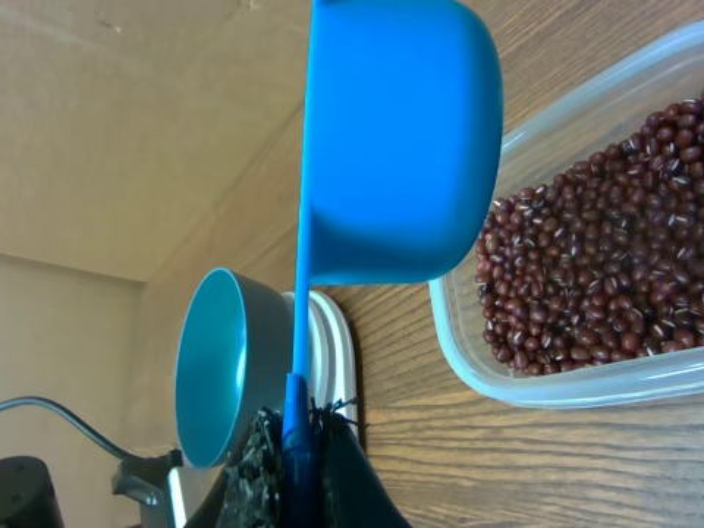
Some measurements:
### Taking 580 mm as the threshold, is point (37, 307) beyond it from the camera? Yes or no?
Yes.

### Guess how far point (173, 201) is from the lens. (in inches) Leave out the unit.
30.6

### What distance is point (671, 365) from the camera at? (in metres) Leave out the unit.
0.154

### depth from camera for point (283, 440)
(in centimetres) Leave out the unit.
7.6

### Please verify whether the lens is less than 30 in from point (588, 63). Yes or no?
Yes.

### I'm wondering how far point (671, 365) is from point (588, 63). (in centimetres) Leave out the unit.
19.6

